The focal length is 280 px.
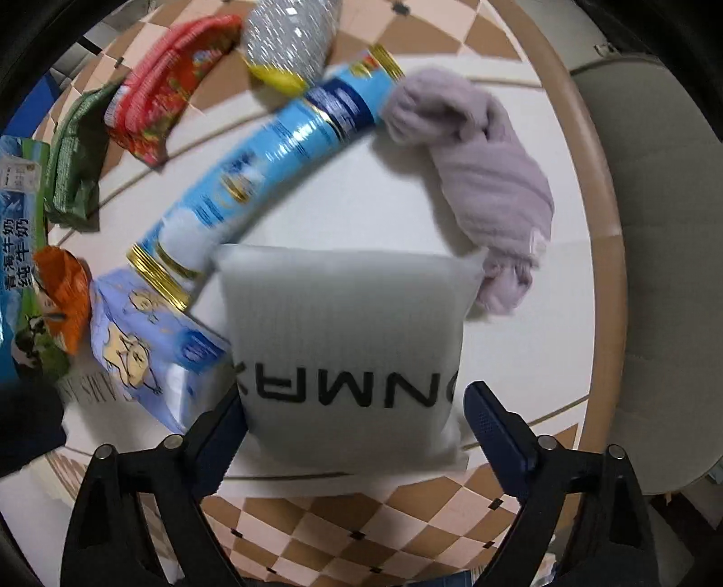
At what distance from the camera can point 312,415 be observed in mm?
94

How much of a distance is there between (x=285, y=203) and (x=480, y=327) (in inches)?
4.70

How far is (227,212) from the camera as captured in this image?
114 millimetres

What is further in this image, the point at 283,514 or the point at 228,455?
the point at 283,514

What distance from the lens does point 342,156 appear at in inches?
4.95

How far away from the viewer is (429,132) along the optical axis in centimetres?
10.1

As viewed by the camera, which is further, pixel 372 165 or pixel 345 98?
pixel 372 165

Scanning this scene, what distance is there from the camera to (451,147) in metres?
0.103

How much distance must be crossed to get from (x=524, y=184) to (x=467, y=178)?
1.07 inches

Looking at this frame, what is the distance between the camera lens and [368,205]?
0.426 feet

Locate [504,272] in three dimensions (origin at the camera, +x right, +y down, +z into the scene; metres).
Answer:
(0.064, -0.015, 0.112)

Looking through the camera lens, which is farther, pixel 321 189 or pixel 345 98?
pixel 321 189

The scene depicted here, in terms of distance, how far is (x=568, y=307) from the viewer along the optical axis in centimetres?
13.5

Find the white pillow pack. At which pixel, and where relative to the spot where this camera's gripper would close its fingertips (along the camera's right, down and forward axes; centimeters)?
(346, 343), offset (-0.6, -2.5, -4.1)

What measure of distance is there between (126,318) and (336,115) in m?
0.153

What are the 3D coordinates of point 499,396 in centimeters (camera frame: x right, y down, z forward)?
(8.3, 5.3, 14.6)

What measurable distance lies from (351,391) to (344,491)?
121 millimetres

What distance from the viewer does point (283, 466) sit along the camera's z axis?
0.160 meters
